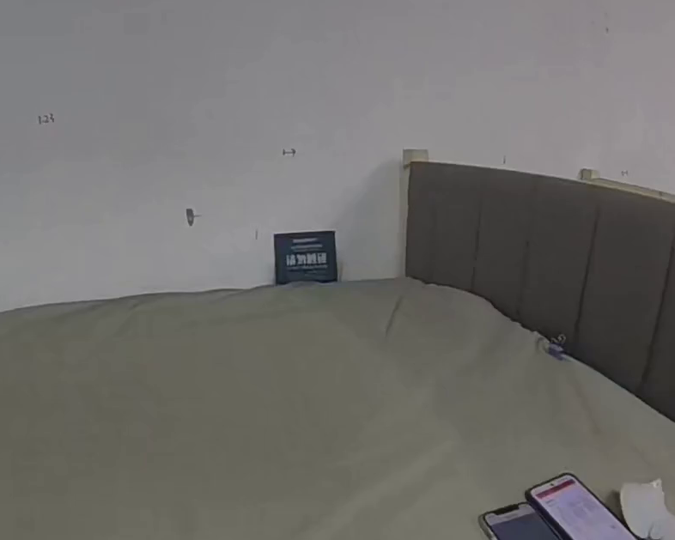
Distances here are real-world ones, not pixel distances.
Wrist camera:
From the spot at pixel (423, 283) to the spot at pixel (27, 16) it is 118.1 cm.
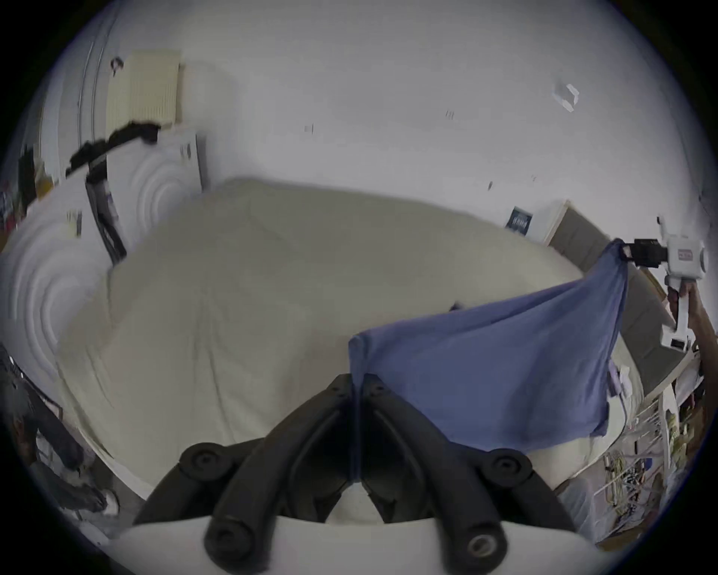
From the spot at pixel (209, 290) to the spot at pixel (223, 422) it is 27.0 cm.
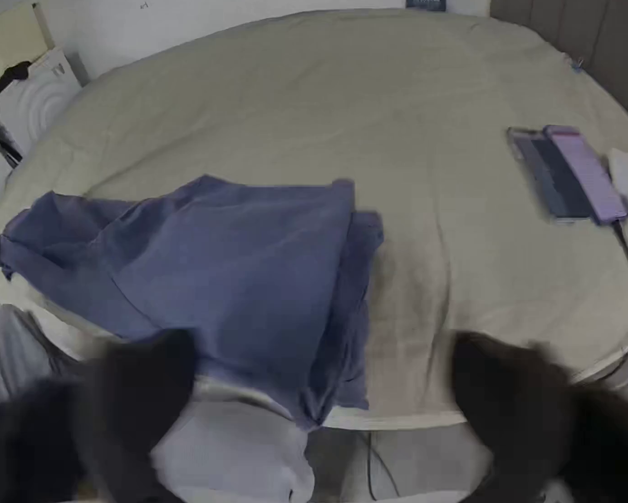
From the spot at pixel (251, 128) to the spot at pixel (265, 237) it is 16.9 cm.
